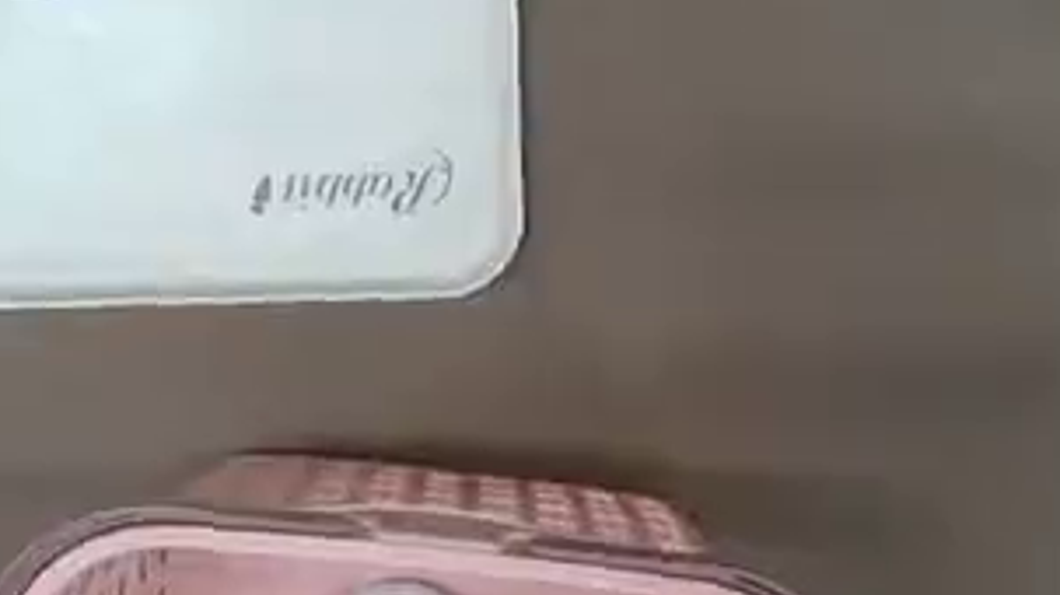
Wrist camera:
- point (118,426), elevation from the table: 0.0 centimetres
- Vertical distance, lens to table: 58.9 centimetres
